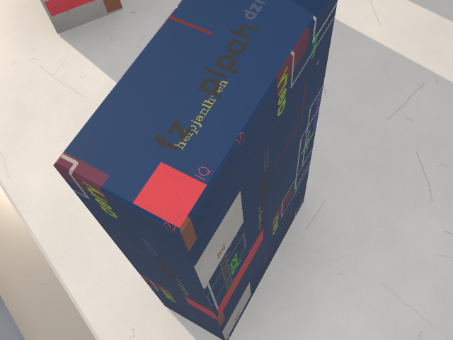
The spot at x=228, y=280 has a depth from the camera of 19.7 centimeters.
The offset in depth of the spot at x=81, y=116 relative to the spot at x=153, y=125 is 20.3 centimeters.
The distance from the camera to the spot at x=309, y=133 is 21.8 centimeters.
From the viewpoint of this photo, the spot at x=405, y=299 is 27.2 centimeters away.
From the spot at x=309, y=133 to the spot at x=228, y=280 it is 6.9 centimeters.
The range from the camera to the spot at x=358, y=147 is 31.3 centimeters.
The distance separating the spot at x=358, y=147 and the spot at x=405, y=299 is roughly 9.2 centimeters.
The range from the camera to the spot at x=354, y=110 is 32.5 centimeters.
